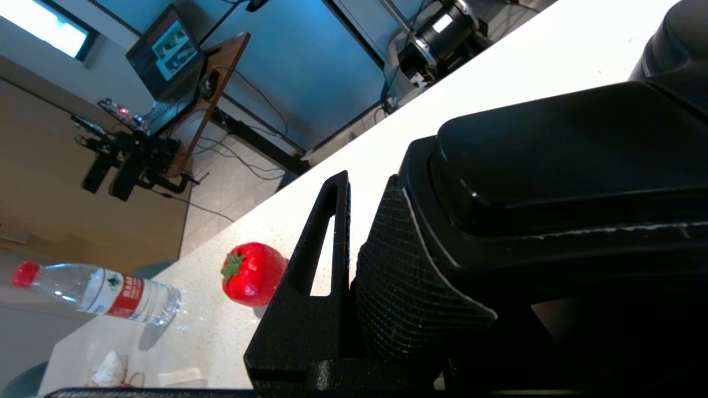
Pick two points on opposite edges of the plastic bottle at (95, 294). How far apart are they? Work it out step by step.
True size: about 6.4 cm
Edges: (92, 312), (100, 267)
Apparent size = sqrt((100 - 92)^2 + (312 - 267)^2) = 46 px
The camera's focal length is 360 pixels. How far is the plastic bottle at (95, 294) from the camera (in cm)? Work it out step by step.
Depth = focal length * true size / apparent size = 360 * 6.4 / 46 = 50.1 cm
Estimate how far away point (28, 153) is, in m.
2.005
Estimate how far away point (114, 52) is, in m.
2.845
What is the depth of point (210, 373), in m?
0.463
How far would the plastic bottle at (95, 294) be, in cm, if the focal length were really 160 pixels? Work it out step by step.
Depth = focal length * true size / apparent size = 160 * 6.4 / 46 = 22.3 cm
